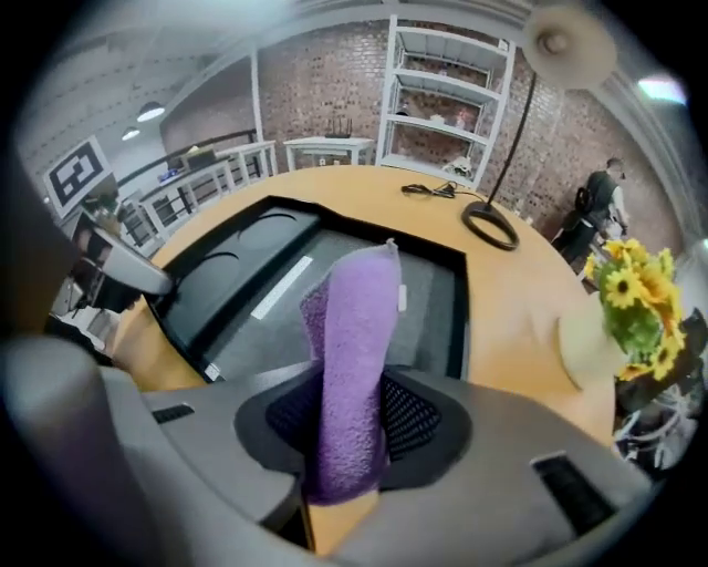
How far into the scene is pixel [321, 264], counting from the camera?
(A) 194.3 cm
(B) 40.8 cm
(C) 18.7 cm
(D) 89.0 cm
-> (C)
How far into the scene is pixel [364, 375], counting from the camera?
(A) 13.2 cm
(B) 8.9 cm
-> (B)
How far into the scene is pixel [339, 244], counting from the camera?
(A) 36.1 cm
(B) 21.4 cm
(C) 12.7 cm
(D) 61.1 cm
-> (B)
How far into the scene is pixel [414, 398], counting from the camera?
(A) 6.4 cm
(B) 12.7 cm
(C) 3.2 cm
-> (A)
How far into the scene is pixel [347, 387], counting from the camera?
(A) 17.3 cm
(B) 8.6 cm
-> (B)
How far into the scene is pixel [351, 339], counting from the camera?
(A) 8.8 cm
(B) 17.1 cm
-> (A)
